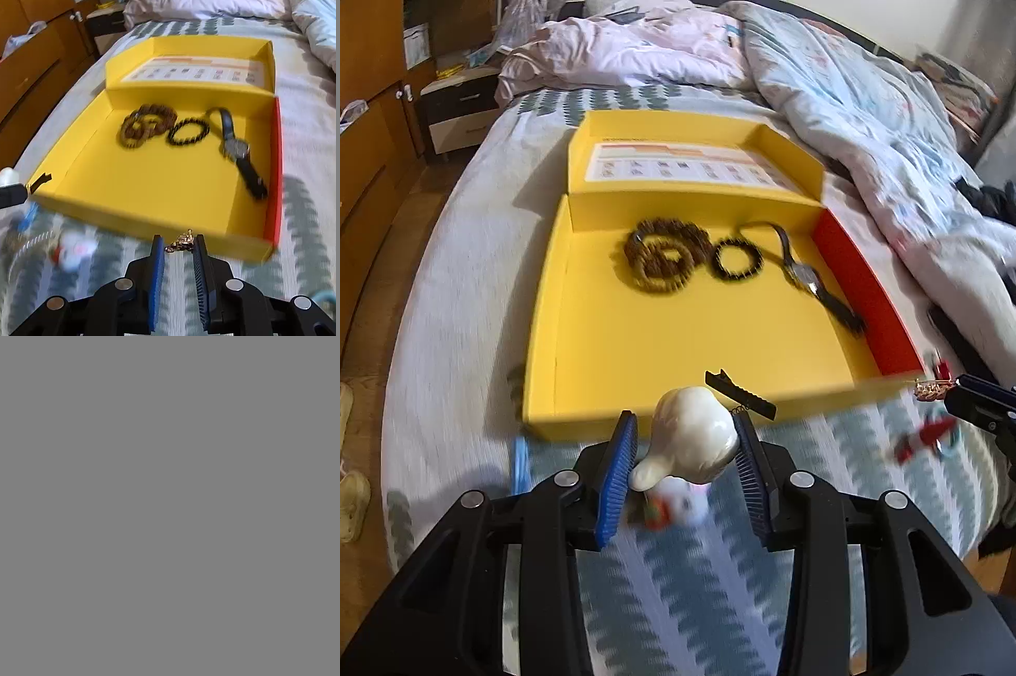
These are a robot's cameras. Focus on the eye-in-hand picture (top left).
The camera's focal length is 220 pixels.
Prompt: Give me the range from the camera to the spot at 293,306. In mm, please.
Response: 57mm

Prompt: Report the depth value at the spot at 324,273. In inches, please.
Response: 7.6in

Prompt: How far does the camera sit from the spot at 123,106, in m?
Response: 0.449m

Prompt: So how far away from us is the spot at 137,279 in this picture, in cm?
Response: 8.3cm

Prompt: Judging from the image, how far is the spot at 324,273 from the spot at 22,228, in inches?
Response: 17.1in

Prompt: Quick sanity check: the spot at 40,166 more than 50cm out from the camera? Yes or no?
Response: No

